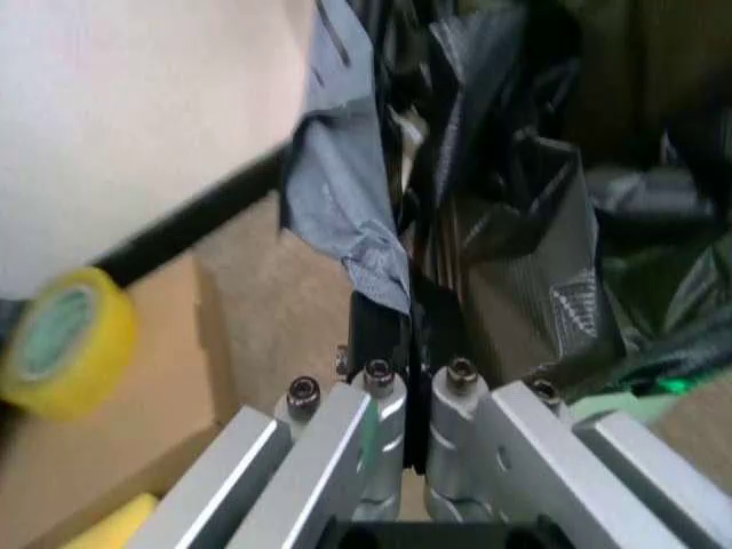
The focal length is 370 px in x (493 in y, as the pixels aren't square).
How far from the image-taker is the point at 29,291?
0.49 meters

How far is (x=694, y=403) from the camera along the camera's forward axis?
1.046 feet

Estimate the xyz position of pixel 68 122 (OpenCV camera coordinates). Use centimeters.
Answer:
(-33.0, -13.0, 40.5)

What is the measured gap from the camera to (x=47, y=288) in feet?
1.33

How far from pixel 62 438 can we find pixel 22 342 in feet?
0.28

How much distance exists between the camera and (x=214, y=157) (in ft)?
1.62

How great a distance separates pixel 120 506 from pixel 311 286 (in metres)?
0.25

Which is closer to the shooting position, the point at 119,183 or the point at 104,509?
the point at 104,509

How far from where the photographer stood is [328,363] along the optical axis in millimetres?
407

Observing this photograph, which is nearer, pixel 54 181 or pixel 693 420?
pixel 693 420

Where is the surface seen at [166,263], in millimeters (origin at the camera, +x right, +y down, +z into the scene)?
(-289, -16, 536)

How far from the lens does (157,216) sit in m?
0.51

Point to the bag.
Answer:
(502, 263)

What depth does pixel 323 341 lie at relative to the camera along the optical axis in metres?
0.42

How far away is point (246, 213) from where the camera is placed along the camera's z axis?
1.783 feet

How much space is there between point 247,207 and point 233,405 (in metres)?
0.24

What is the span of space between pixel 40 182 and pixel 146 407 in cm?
25.2

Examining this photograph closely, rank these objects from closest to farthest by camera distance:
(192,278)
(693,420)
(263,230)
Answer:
(693,420) < (192,278) < (263,230)
